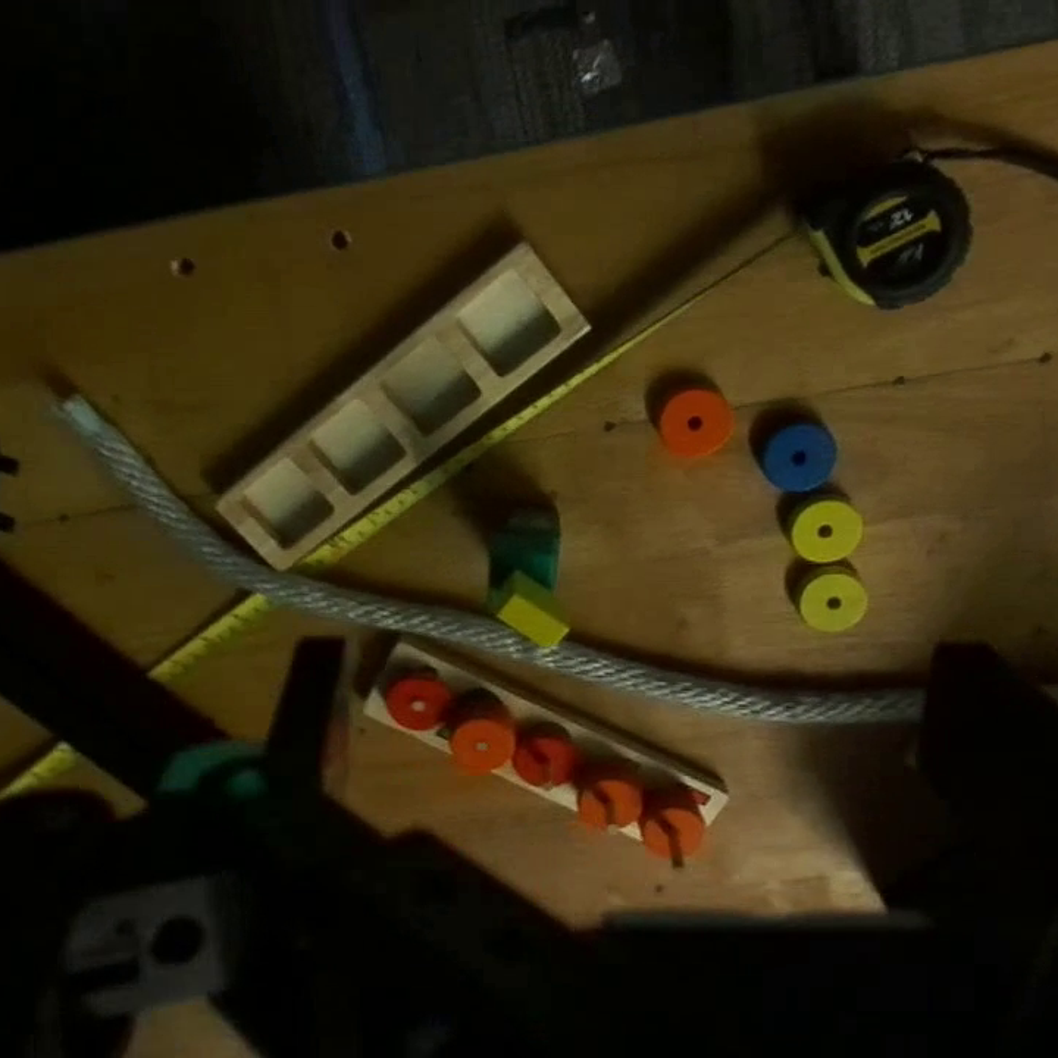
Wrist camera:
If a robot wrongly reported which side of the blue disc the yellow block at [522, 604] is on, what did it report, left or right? right
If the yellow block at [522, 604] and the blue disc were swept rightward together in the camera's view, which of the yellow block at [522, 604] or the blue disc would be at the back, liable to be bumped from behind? the yellow block
